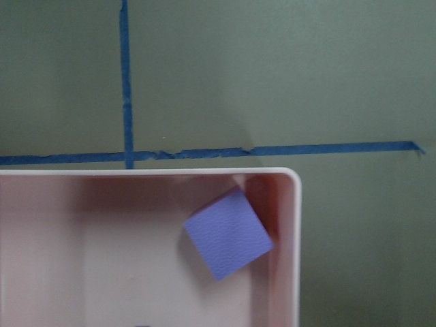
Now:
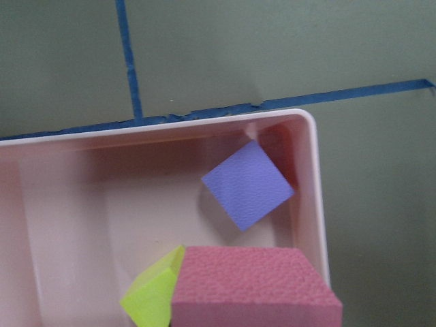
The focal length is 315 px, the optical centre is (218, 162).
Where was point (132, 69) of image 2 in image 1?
[128, 103]
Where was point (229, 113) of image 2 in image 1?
[219, 155]
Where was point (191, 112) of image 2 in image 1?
[182, 151]
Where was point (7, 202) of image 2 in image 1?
out of view
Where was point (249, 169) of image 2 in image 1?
[232, 218]
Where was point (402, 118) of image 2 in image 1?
[389, 178]
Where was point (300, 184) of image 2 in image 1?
[281, 239]
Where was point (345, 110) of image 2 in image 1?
[334, 165]
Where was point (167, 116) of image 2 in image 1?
[158, 152]
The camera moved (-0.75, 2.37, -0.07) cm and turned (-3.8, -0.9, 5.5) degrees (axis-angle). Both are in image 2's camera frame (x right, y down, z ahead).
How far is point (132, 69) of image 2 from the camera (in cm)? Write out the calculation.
Same point in image 1: (128, 103)
Lens distortion: small
Corrected for the turn = (128, 103) rotated by (3.8, 0.9, -5.5) degrees = (126, 90)
Parallax in y = 90 − 69 = 21 px
Pixels from centre = 90 − 162 = -72 px
Depth = (focal length × move down − pixels from centre × move ahead) / parallax = (315 × 2.37 − (-72) × (-0.07)) / 21 = (746.55 − 5.04) / 21 = 741.51 / 21 = 35.3 cm
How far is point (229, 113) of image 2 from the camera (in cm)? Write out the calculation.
Same point in image 1: (219, 155)
Lens distortion: small
Corrected for the turn = (219, 155) rotated by (3.8, 0.9, -5.5) degrees = (222, 134)
Parallax in y = 134 − 113 = 21 px
Pixels from centre = 134 − 162 = -28 px
Depth = (focal length × move down − pixels from centre × move ahead) / parallax = (315 × 2.37 − (-28) × (-0.07)) / 21 = (746.55 − 1.96) / 21 = 744.59 / 21 = 35.5 cm
